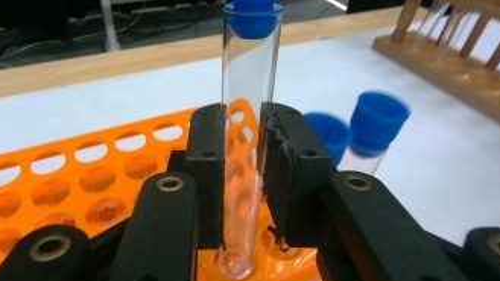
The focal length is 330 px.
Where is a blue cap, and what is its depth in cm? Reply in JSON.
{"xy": [382, 113], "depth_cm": 10.8}
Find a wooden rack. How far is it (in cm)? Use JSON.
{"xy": [497, 93], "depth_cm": 30.5}
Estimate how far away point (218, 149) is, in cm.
7.8
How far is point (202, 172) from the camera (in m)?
0.075
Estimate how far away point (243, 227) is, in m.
0.097
